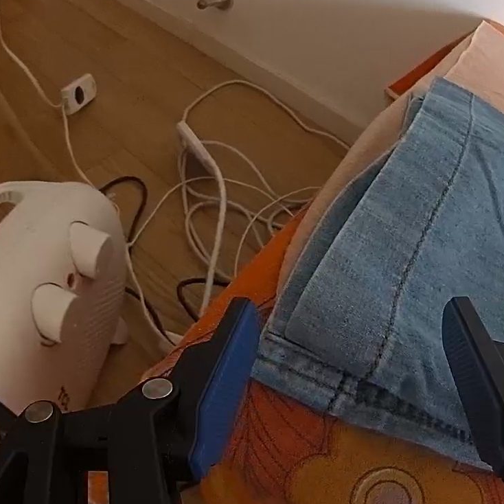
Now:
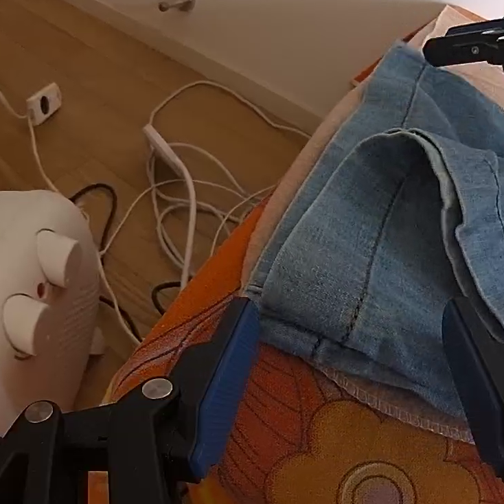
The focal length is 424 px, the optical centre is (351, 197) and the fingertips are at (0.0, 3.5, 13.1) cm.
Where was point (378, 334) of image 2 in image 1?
[401, 372]
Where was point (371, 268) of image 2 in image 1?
[398, 299]
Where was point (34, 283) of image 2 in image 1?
[65, 273]
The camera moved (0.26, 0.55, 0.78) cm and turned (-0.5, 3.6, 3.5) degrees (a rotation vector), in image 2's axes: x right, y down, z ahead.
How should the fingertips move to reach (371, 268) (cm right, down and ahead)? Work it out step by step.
Same point in image 1: (398, 299)
Lens distortion: too large to triangulate
Depth ≈ 13.5 cm
Right of the camera = (x - centre x) * depth / focal length = (371 - 351) * 13.5 / 424 = 0.6 cm
Down from the camera = (y - centre y) * depth / focal length = (268 - 197) * 13.5 / 424 = 2.3 cm
Offset = (right, down, depth) - fingertips = (0.6, 2.3, 13.5) - (0.0, 3.5, 13.1) = (0.6, -1.2, 0.4) cm
Is that point where the fingertips would close? maybe
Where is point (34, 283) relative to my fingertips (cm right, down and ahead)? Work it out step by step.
Same point in image 1: (65, 273)
Lens distortion: too large to triangulate
Depth ≈ 21.9 cm
Right of the camera ≈ -21.0 cm
Down from the camera ≈ 5.7 cm
Offset = (right, down, depth) - fingertips = (-21.0, 5.7, 21.9) - (0.0, 3.5, 13.1) = (-21.0, 2.2, 8.8) cm
Is that point where the fingertips would close? no
